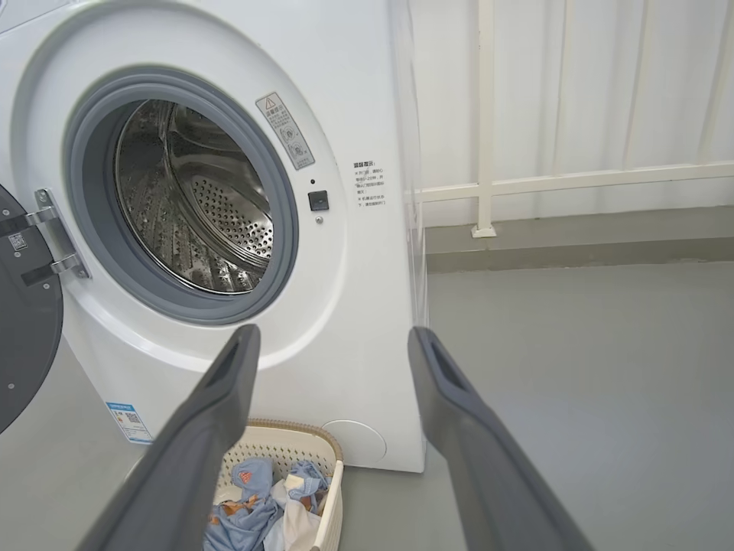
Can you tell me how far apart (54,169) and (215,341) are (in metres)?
0.318

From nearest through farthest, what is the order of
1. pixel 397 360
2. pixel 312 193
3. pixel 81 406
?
pixel 312 193 → pixel 397 360 → pixel 81 406

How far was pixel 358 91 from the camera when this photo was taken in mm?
344

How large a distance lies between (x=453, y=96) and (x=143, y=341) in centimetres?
103.0

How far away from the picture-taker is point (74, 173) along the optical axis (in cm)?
44.2

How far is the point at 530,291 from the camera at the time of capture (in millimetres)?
1092

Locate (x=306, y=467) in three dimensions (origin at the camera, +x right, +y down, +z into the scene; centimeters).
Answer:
(-8.7, 27.4, 53.1)

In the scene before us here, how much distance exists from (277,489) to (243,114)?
18.84 inches

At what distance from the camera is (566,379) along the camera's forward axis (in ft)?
2.542

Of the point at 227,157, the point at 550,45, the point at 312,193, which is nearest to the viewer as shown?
the point at 312,193

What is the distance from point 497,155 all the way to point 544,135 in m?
0.133

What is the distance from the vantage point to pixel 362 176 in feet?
1.246

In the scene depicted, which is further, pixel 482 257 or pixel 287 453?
pixel 482 257

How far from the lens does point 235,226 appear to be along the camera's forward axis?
2.603 feet

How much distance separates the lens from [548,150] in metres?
1.152

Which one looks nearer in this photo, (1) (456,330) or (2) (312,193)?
(2) (312,193)

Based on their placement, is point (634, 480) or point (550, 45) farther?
point (550, 45)

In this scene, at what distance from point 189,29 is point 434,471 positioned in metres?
0.673

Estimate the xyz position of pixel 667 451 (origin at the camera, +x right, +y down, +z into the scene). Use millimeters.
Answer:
(457, 268, 613)

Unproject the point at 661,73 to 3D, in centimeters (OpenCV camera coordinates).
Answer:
(74.6, -51.4, 101.4)

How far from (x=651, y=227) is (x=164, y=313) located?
1.318 meters

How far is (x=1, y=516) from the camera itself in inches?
22.61

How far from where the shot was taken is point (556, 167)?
1154mm
